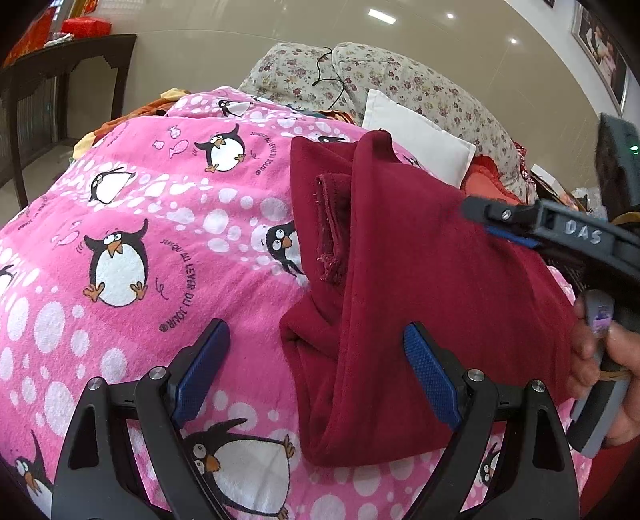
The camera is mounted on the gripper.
the pink penguin-print blanket at (131, 225) depth from viewpoint (centimetres): 11.3
farther-by the surface at (489, 83) vs the surface at (257, 443) (centimetres): 62.3
which farther the surface at (170, 119) or the dark red garment at (420, 280): surface at (170, 119)
the surface at (450, 71) ↔ the dark red garment at (420, 280) distance (centimetres): 116.2
